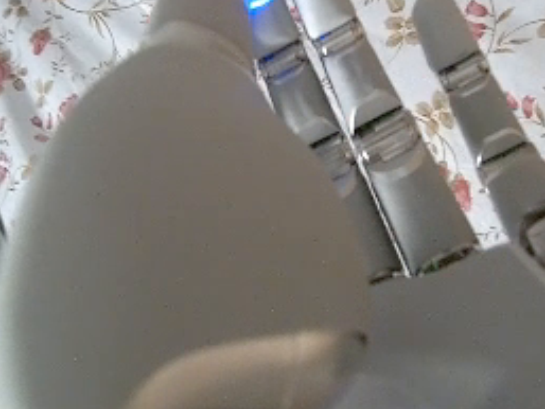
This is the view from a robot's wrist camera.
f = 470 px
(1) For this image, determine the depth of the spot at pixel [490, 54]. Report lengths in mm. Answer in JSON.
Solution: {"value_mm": 516}
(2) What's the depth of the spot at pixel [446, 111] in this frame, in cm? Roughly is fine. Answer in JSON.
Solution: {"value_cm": 53}
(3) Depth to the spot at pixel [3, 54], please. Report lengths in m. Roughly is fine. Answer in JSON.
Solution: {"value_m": 0.80}
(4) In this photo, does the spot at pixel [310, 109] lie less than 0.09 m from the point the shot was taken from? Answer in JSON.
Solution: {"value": false}
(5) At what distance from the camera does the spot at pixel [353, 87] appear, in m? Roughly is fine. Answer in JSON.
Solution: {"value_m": 0.13}
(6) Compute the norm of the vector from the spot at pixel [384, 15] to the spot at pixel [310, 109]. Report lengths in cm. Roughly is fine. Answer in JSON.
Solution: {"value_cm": 49}
